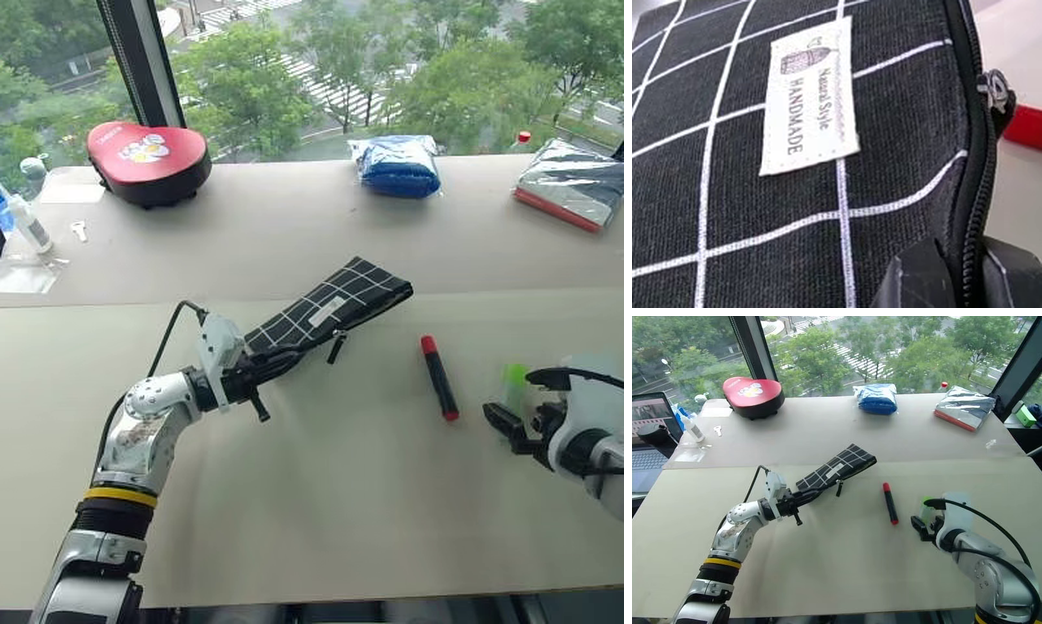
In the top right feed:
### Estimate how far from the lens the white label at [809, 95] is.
Approximately 6.4 in.

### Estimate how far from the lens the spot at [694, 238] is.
Approximately 5.6 in.

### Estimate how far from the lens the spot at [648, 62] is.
Approximately 9.1 in.

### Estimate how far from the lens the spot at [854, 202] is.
Approximately 5.0 in.

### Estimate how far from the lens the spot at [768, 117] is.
Approximately 6.5 in.

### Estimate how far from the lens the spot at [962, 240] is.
Approximately 3.6 in.

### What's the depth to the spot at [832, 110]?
Approximately 6.0 in.

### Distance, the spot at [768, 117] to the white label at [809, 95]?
Approximately 0.5 in.

